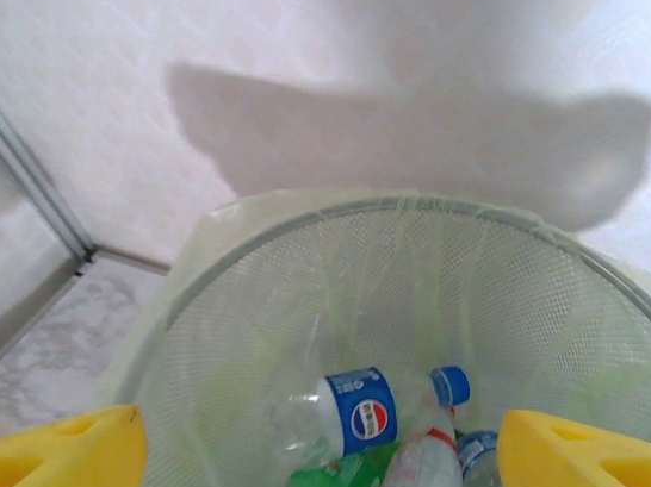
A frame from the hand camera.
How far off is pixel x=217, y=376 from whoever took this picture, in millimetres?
Approx. 269 mm
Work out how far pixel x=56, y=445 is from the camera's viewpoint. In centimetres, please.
Approx. 7.1 cm
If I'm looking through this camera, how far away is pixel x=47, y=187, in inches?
Approx. 27.2 in
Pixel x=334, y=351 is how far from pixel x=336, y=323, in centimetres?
Approx. 2.9 cm
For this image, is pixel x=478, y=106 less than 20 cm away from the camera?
No
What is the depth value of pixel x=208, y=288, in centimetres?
Approx. 26.2 cm
